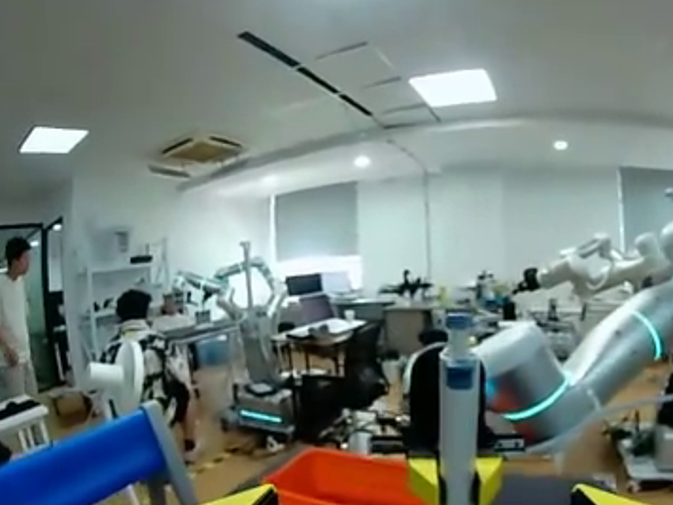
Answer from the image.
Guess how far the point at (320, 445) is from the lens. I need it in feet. The camera's distance to the point at (320, 445) comes out to 8.2 feet.
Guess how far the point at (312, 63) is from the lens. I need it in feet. The camera's distance to the point at (312, 63) comes out to 8.6 feet.
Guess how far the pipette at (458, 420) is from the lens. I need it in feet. The camera's distance to the pipette at (458, 420) comes out to 0.7 feet.
